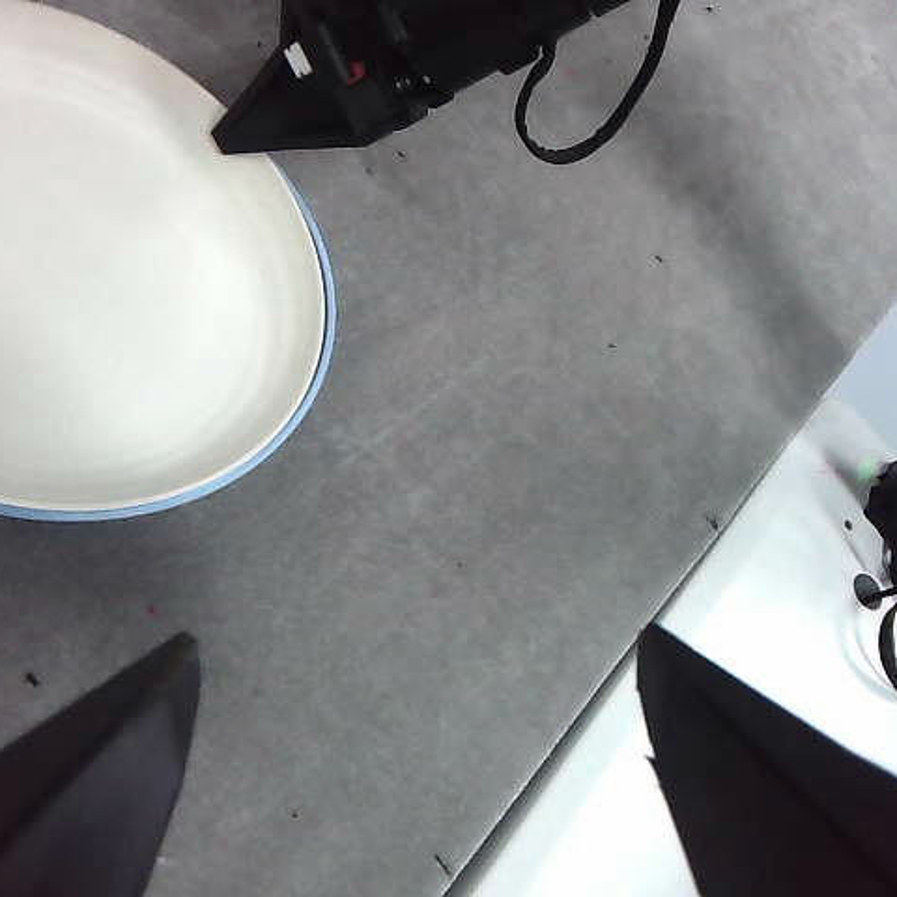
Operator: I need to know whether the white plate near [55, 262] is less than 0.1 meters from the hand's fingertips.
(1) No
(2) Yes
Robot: (1) No
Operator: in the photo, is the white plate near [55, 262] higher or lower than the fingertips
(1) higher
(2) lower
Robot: (1) higher
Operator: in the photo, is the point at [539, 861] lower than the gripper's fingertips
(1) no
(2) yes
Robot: (2) yes
